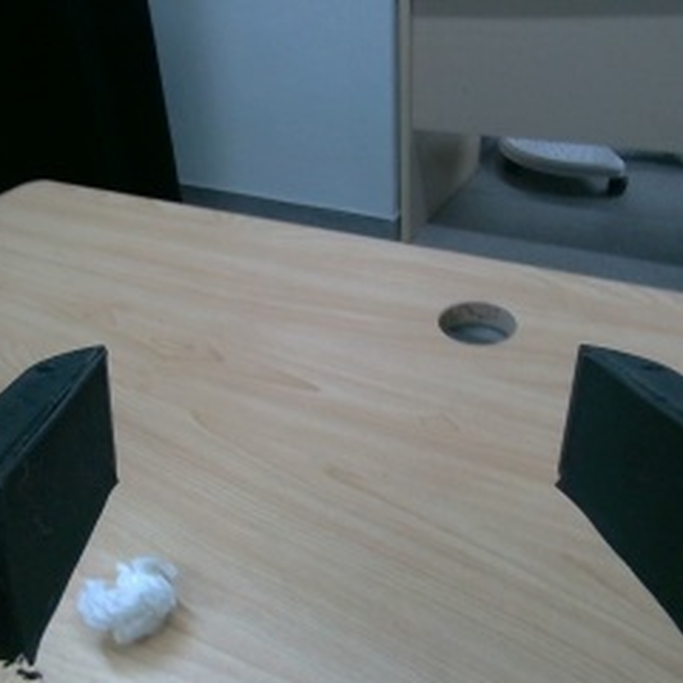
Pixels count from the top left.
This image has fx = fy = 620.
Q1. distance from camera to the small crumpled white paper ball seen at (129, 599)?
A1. roughly 0.244 m

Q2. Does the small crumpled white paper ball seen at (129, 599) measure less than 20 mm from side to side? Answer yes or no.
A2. no

